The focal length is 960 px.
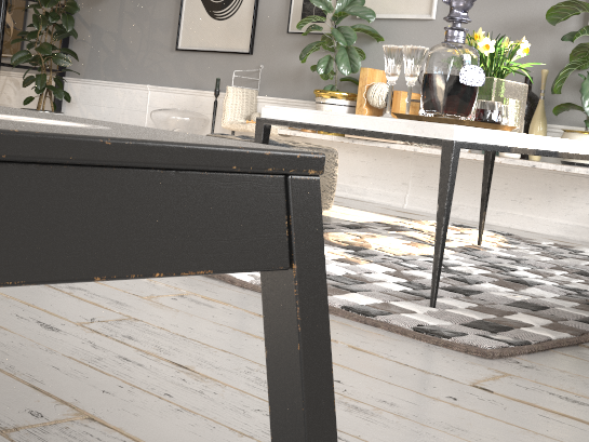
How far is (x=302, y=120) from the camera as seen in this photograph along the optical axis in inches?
115

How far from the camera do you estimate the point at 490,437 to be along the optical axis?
1.62 meters

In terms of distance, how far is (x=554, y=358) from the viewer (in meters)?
2.27

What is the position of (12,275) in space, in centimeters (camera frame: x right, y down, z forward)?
(-16, 3, 56)

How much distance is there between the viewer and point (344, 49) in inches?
231

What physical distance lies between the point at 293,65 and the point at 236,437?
5260mm

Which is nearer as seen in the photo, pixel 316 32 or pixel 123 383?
pixel 123 383

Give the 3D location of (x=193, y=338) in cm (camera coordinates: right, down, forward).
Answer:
(-21, 24, 201)

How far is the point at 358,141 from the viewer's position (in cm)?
579

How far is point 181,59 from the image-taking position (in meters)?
7.28

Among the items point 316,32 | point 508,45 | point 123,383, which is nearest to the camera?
point 123,383

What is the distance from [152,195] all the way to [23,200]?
0.10 meters

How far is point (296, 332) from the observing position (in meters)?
0.75

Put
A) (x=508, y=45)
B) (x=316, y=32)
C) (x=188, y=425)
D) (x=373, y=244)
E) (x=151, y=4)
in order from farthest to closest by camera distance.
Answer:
(x=151, y=4) > (x=316, y=32) > (x=373, y=244) > (x=508, y=45) > (x=188, y=425)

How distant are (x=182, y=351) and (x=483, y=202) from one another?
97.2 inches

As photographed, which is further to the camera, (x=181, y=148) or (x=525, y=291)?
(x=525, y=291)

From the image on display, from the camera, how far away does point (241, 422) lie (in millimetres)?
1529

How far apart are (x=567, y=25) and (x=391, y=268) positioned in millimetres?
2629

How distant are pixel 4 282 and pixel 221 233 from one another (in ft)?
0.58

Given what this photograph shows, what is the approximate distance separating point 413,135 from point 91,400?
139cm

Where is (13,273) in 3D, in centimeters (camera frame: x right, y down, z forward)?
(-16, 3, 56)

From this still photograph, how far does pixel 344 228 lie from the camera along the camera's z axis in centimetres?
419

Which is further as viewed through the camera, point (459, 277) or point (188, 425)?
point (459, 277)
